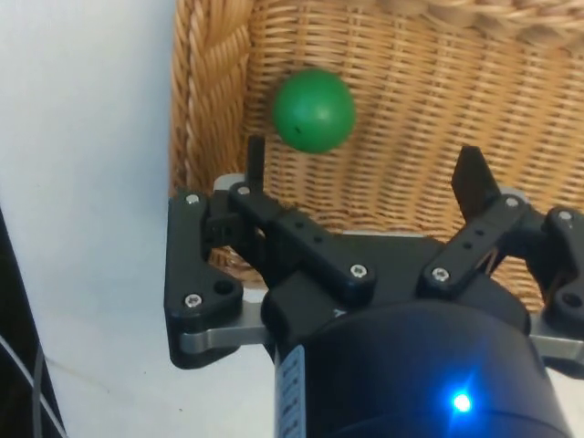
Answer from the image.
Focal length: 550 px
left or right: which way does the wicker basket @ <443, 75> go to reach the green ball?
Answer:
Left.
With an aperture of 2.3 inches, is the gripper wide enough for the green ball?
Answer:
Yes.
